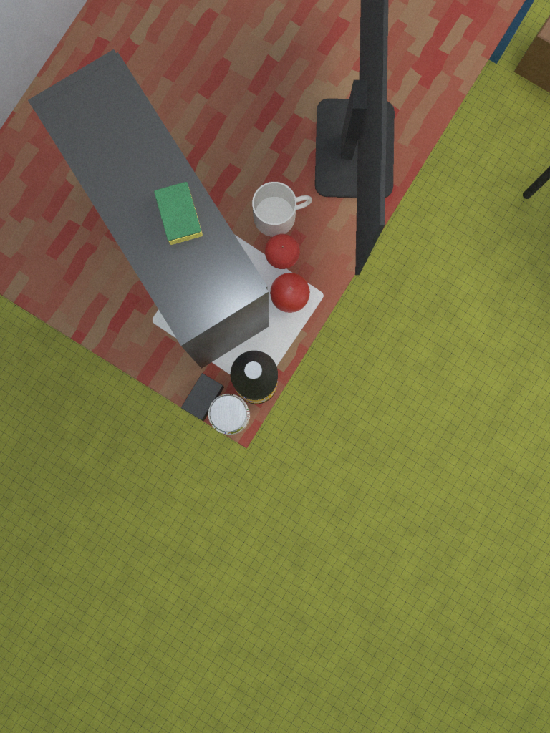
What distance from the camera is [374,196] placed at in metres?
1.36

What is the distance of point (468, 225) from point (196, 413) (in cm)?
142.2

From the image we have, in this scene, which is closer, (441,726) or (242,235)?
(242,235)

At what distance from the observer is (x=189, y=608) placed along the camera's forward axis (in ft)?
8.50

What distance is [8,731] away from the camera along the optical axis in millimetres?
2553

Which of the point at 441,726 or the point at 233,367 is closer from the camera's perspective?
the point at 233,367

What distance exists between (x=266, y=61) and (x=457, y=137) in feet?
3.70

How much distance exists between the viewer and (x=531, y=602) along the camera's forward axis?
2.60 m

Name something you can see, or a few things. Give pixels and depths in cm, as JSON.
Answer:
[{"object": "mug", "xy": [276, 208], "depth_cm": 177.5}, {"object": "bottle", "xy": [254, 376], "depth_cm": 143.1}]

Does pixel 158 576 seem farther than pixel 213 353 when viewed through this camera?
Yes

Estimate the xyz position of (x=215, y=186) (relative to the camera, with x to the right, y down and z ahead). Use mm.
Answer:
(-129, -392, 1783)

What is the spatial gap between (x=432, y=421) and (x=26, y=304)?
4.614 feet

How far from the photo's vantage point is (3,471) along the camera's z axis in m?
2.63

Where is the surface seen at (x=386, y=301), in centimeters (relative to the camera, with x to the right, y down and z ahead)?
(36.5, -21.5, 268.9)

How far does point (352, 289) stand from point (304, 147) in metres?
0.95

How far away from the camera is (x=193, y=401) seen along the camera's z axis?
168.4 cm

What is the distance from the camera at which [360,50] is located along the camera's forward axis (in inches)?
66.07

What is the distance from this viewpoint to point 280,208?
1775 millimetres
